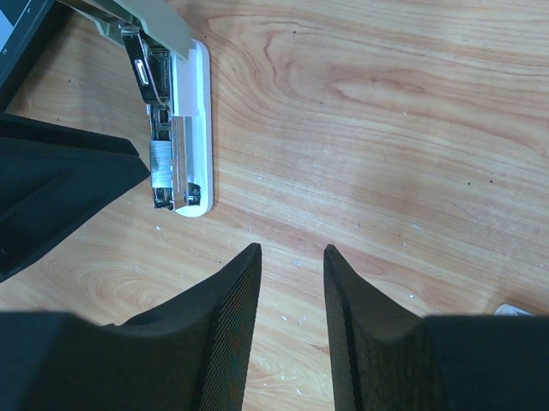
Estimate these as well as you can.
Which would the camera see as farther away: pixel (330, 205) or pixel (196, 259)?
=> pixel (196, 259)
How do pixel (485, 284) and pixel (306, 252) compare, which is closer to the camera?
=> pixel (485, 284)
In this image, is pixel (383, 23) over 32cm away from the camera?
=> no
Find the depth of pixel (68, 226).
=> 18.9cm
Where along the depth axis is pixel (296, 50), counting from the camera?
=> 19.8cm
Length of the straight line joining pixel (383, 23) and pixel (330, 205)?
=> 9.8cm
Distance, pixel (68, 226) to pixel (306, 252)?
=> 12.6cm
